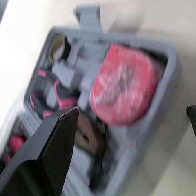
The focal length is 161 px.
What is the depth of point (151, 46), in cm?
10.3
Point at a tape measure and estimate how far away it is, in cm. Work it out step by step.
Pixel: (125, 84)
Edge pixels: (107, 123), (141, 50)
Apparent span = √((141 − 107)² + (123 − 50)²) = 81 px
True span ≈ 5.5 cm
Distance = focal length × true span ÷ apparent span = 161 × 5.5 ÷ 81 = 10.9 cm
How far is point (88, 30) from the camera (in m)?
0.156
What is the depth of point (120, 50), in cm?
12.1
